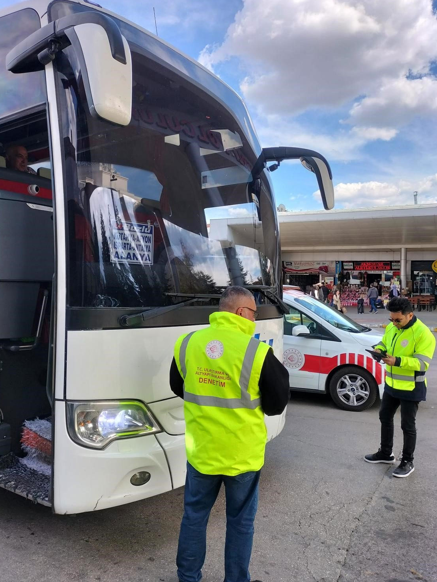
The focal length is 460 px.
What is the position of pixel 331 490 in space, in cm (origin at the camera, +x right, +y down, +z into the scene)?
(98, 173, 401)

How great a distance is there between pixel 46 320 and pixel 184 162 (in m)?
1.50

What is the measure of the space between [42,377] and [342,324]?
491cm

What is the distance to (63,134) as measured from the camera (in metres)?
2.67

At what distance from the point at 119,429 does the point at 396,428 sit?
4361 mm

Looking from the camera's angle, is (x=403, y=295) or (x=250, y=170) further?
(x=403, y=295)

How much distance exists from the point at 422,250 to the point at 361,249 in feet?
11.7

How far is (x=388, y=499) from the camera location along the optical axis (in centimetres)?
388

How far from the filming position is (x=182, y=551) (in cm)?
251

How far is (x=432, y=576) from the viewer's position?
2.82 metres

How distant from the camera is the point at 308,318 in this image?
23.2ft

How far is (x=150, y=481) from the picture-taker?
279 cm

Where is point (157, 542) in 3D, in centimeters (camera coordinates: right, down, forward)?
(-41, 169, 312)

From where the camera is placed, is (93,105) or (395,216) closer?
(93,105)

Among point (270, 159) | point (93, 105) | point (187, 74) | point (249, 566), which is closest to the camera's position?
point (93, 105)

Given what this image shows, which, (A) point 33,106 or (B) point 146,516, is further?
(B) point 146,516

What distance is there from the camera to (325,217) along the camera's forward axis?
72.3 ft

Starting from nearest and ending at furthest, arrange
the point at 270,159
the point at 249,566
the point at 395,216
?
the point at 249,566
the point at 270,159
the point at 395,216

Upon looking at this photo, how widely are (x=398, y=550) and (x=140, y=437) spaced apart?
1919mm

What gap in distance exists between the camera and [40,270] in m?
3.17

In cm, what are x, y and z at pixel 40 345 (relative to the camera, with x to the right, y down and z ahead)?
(-125, 38, 327)

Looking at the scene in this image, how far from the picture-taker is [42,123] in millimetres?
3077

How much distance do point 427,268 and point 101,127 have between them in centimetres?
2888
